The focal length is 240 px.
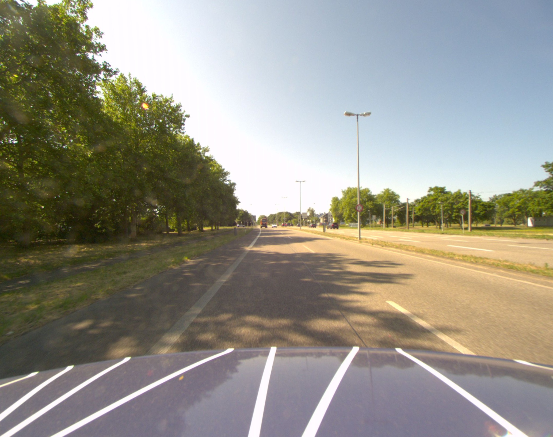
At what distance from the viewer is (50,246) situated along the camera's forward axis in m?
22.1

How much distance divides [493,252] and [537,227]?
289ft

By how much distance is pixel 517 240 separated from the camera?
838 inches

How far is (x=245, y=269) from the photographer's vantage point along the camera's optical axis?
8985 mm

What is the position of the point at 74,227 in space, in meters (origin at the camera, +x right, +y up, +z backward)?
(-21.10, -1.00, -25.12)

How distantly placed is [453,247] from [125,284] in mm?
17854

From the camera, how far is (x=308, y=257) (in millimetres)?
11583

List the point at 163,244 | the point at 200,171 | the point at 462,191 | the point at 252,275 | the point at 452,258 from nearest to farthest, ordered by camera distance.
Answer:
the point at 252,275, the point at 452,258, the point at 163,244, the point at 200,171, the point at 462,191

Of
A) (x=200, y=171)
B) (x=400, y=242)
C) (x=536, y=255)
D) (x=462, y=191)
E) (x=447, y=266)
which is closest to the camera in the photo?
(x=447, y=266)

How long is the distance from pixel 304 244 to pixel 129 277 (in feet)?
41.5

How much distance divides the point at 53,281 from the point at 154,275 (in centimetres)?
428

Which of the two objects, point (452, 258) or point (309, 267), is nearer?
point (309, 267)

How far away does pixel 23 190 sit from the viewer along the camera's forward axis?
1160 centimetres

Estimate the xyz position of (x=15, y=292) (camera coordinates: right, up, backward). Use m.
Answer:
(-8.16, -2.30, -7.44)

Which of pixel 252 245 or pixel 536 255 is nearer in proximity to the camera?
pixel 536 255

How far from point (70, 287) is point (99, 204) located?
2340cm

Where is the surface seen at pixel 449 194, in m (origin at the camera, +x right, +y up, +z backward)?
(41.39, 5.79, -59.18)

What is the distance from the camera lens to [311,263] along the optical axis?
9910mm

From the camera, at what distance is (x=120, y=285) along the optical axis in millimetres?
6543

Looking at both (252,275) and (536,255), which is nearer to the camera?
(252,275)

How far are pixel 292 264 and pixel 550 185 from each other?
2154 inches

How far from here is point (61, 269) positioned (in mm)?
11222

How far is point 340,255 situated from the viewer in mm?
12089
